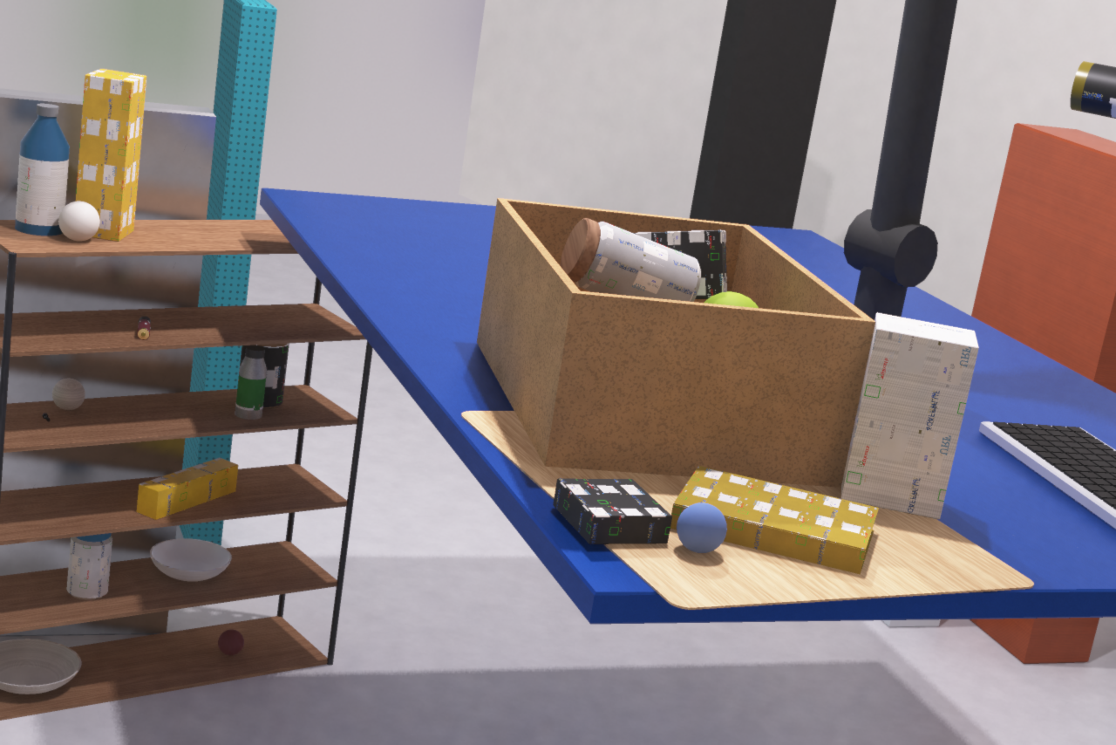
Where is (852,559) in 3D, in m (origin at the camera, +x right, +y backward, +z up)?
(0.253, -1.524, -0.161)

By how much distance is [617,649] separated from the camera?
10.506 ft

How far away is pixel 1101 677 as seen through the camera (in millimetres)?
3411

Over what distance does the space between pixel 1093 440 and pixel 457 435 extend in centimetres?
73.7

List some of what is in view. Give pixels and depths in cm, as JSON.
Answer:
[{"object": "box", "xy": [612, 511], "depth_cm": 150.6}]

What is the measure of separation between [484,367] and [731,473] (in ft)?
1.30

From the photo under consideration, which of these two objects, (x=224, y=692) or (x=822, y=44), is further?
(x=822, y=44)

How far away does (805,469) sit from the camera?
172.6 cm

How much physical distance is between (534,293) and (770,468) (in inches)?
11.46

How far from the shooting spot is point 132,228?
263.5cm

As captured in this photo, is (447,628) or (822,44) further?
(822,44)

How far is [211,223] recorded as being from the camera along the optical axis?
2.76m

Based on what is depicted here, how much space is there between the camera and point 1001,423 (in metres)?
1.99

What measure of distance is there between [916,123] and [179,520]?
1.30 m

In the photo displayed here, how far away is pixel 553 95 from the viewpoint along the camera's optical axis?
21.186 ft

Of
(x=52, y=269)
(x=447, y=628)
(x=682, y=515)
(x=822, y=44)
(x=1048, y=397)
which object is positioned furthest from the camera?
(x=822, y=44)

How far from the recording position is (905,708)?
123.91 inches

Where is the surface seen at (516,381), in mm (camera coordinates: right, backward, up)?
(-42, -1818, -9)
